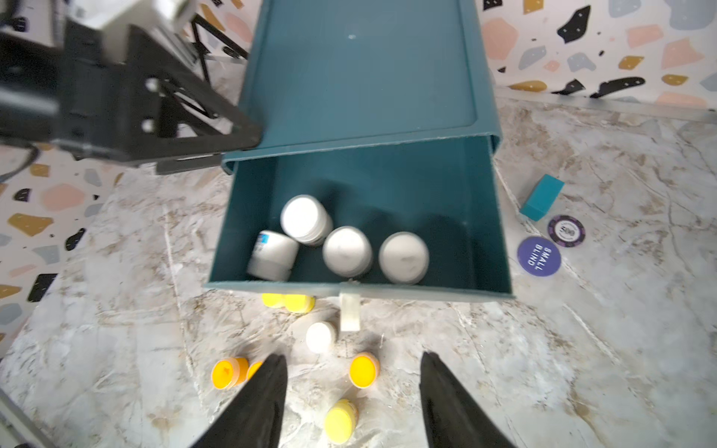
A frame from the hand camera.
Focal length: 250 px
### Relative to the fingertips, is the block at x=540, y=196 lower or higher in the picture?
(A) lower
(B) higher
B

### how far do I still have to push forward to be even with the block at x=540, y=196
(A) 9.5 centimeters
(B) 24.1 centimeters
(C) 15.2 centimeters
B

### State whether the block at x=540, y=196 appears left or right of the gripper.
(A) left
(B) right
B

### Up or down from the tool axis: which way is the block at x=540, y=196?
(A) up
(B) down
B

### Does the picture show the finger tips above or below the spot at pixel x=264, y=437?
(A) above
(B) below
A

